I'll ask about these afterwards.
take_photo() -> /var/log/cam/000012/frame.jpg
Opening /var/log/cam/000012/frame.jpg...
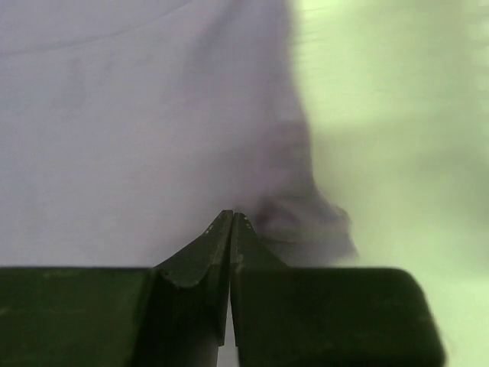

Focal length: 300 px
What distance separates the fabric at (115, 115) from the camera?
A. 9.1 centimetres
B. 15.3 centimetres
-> B
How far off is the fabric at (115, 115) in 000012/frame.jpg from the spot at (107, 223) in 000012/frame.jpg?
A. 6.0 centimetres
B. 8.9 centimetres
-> A
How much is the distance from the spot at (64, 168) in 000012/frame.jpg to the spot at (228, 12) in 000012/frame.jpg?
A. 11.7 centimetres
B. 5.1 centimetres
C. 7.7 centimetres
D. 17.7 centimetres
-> A
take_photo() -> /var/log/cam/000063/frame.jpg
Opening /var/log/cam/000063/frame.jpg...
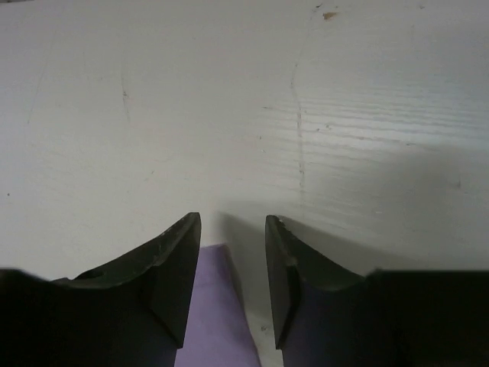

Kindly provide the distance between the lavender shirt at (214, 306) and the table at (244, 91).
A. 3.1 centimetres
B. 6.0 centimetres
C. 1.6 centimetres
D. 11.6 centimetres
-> D
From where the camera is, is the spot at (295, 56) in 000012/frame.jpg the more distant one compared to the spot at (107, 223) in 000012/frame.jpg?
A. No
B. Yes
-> A
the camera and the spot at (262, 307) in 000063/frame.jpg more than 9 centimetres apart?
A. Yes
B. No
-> A
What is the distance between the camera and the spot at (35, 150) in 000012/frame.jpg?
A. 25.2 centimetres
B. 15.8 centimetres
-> B
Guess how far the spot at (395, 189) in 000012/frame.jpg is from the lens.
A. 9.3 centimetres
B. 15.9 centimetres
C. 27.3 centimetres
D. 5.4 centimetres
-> B
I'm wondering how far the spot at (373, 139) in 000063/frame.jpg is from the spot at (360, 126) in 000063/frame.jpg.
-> 0.8 centimetres
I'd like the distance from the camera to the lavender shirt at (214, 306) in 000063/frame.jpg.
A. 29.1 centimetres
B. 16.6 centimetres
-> B
